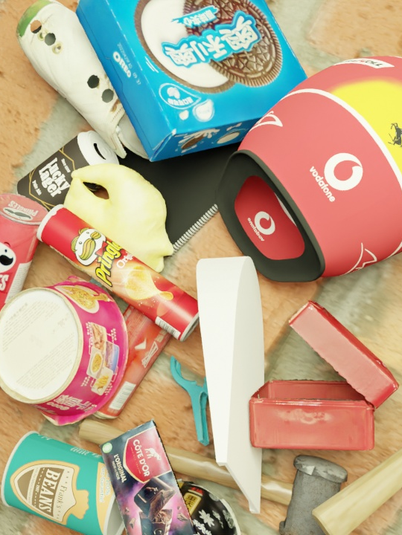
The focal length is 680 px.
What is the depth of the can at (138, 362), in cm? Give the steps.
Edges: (155, 323), (94, 415)
Actual size parallel to the image plane ≈ 13.8 cm
Size in the image = √((155 − 94)² + (415 − 323)²) = 110 px
Depth = focal length × actual size ÷ size in the image = 680 × 13.8 ÷ 110 = 85.3 cm
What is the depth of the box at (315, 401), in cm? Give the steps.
Edges: (258, 389), (397, 388)
Actual size parallel to the image plane ≈ 15.0 cm
Size in the image = √((397 − 258)² + (389 − 388)²) = 139 px
Depth = focal length × actual size ÷ size in the image = 680 × 15.0 ÷ 139 = 73.4 cm
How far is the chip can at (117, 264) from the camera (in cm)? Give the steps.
Edges: (43, 218), (195, 325)
Actual size parallel to the image plane ≈ 21.9 cm
Size in the image = √((195 − 43)² + (325 − 218)²) = 186 px
Depth = focal length × actual size ÷ size in the image = 680 × 21.9 ÷ 186 = 80.1 cm
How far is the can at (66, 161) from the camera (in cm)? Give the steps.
Edges: (20, 194), (100, 137)
Actual size parallel to the image plane ≈ 12.9 cm
Size in the image = √((100 − 20)² + (194 − 137)²) = 98 px
Depth = focal length × actual size ÷ size in the image = 680 × 12.9 ÷ 98 = 89.5 cm
